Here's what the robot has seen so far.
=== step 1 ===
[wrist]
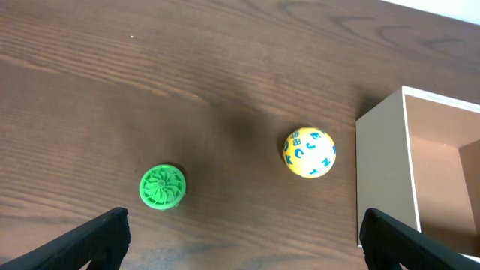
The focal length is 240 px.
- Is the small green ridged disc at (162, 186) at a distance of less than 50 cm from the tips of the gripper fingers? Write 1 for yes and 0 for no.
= 1
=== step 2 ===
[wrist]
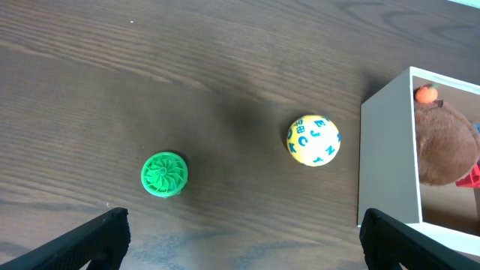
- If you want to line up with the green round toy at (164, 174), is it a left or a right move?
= left
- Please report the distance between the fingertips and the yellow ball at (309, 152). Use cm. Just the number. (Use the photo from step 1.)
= 20.9
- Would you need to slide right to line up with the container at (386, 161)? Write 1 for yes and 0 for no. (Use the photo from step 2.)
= 1
